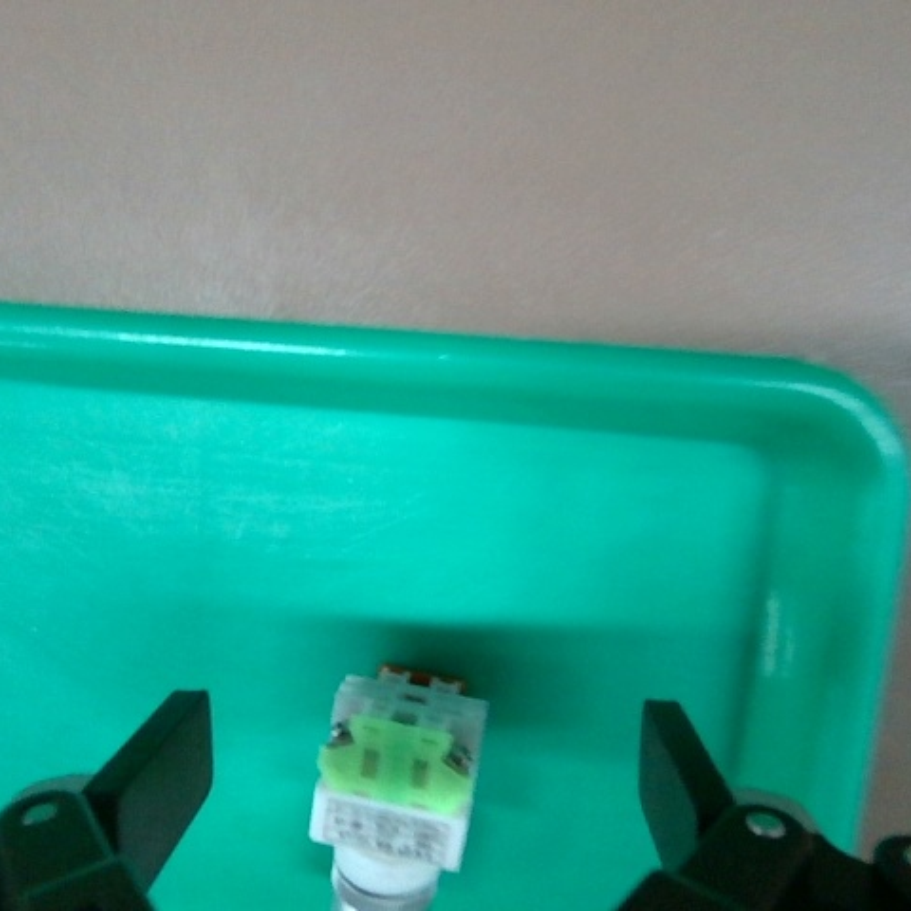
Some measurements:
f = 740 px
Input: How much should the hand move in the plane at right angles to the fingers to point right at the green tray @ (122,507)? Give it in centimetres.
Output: 8.3 left, 4.8 up
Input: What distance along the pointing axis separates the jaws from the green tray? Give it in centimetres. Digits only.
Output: 3.4
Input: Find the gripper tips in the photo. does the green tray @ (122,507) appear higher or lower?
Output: higher
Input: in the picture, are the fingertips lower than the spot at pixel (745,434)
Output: yes
